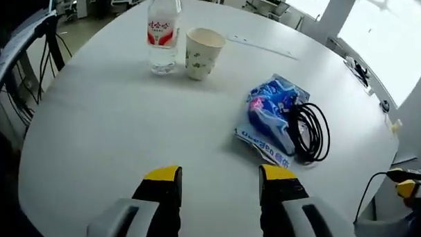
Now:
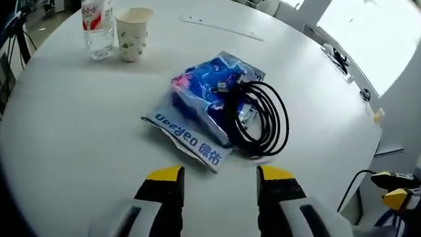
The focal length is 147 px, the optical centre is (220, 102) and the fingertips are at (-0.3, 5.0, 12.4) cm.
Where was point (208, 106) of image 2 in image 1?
[285, 125]
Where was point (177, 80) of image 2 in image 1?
[255, 102]
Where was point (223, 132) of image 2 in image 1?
[292, 144]
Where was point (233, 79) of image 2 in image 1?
[290, 101]
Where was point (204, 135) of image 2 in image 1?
[275, 146]
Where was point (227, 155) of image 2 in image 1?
[291, 161]
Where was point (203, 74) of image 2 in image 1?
[268, 96]
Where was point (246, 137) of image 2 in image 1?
[304, 147]
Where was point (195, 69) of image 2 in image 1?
[259, 91]
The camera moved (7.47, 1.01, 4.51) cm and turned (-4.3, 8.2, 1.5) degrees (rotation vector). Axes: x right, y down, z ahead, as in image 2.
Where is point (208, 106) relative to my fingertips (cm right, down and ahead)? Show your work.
Match in image 1: (285, 125)
Lens distortion: too large to triangulate
Estimated depth ≈ 16.1 cm
Right of the camera = (x - centre x) * depth / focal length = (208 - 220) * 16.1 / 147 = -1.3 cm
Down from the camera = (y - centre y) * depth / focal length = (106 - 102) * 16.1 / 147 = 0.4 cm
Offset = (right, down, depth) - fingertips = (-1.3, 0.4, 16.1) - (-0.3, 5.0, 12.4) = (-1.0, -4.6, 3.7) cm
Would closing now pinch that exact spot? no
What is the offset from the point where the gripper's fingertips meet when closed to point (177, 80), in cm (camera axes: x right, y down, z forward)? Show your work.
Match in image 1: (255, 102)
Lens distortion: small
Without the rotation = (255, 102) rotated by (4.3, -8.2, -1.5) degrees = (233, 90)
Parallax in x = 233 - 177 = 56 px
Pixels from centre = 233 - 220 = 13 px
Depth = (focal length * move right - pixels from centre * move ahead) / parallax = (147 * 7.47 - 13 * 4.51) / 56 = (1098.09 - 58.63) / 56 = 1039.46 / 56 = 18.6 cm
Right of the camera ≈ -5.7 cm
Down from the camera ≈ -3.0 cm
Offset = (right, down, depth) - fingertips = (-5.7, -3.0, 18.6) - (-0.3, 5.0, 12.4) = (-5.4, -8.0, 6.2) cm
Would closing now pinch that exact spot? no
